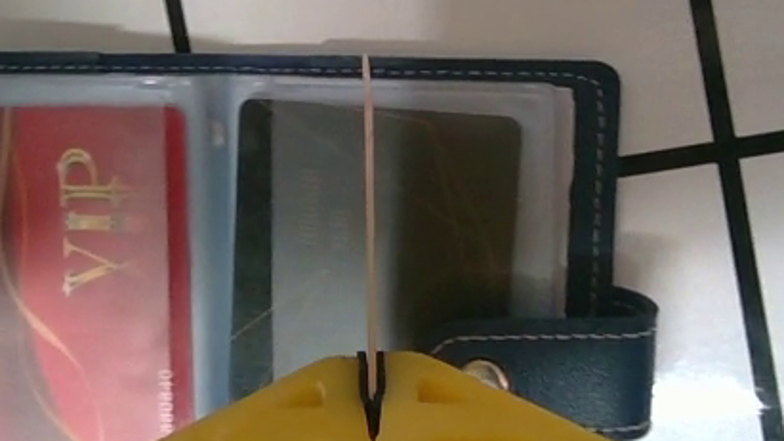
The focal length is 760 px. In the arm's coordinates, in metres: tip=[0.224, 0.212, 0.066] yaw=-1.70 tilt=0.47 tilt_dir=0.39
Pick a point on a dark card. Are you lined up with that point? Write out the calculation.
Dark card: pixel (407, 231)
Spot straight below the gripper: (436, 289)
Offset right in the picture ≈ -0.005 m
Offset up in the picture ≈ 0.010 m
Picture right, in the arm's axes = (cos(yaw), sin(yaw)) = (cos(-1.70), sin(-1.70)) = (-0.129, -0.992)
Picture up, in the arm's axes = (-sin(yaw), cos(yaw)) = (0.992, -0.129)
Move = offset right × picture right + offset up × picture up = -0.005 × (-0.129, -0.992) + 0.010 × (0.992, -0.129) = (0.011, 0.004) m
Target = tip + move = (0.224, 0.212) + (0.011, 0.004) = (0.235, 0.216) m
Distance to move = √(0.011² + 0.004²) = 0.012 m
Lined up (within 0.02 m)? 0.012 < 0.02, so yes
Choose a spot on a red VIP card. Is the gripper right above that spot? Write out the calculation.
Red VIP card: pixel (56, 308)
Spot straight below the gripper: (436, 289)
Offset right in the picture ≈ -0.076 m
Offset up in the picture ≈ -0.006 m
Picture right, in the arm's axes = (cos(yaw), sin(yaw)) = (cos(-1.70), sin(-1.70)) = (-0.129, -0.992)
Picture up, in the arm's axes = (-sin(yaw), cos(yaw)) = (0.992, -0.129)
Move = offset right × picture right + offset up × picture up = -0.076 × (-0.129, -0.992) + (-0.006) × (0.992, -0.129) = (0.004, 0.076) m
Target = tip + move = (0.224, 0.212) + (0.004, 0.076) = (0.228, 0.288) m
Distance to move = √(0.004² + 0.076²) = 0.076 m
Lined up (within 0.02 m)? 0.076 ≥ 0.02, so no
